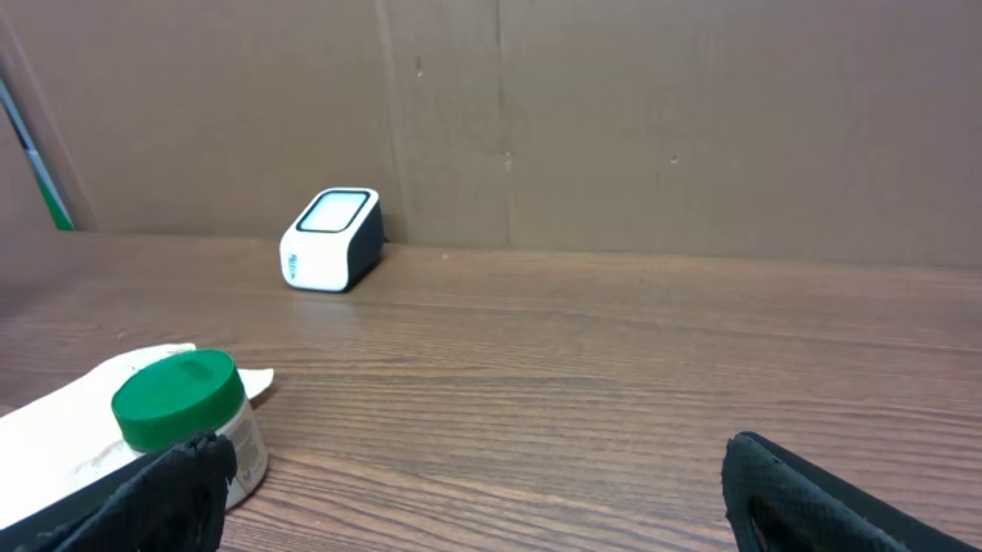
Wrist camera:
By how much, and which way, is the green-lidded jar at column 178, row 399 off to the side of the gripper?
(A) right by 174 mm (B) left by 174 mm
=> B
What's the forward offset of the green-lidded jar at column 178, row 399 from the fingertips along the tool axis?
(A) 151 mm (B) 298 mm
=> A
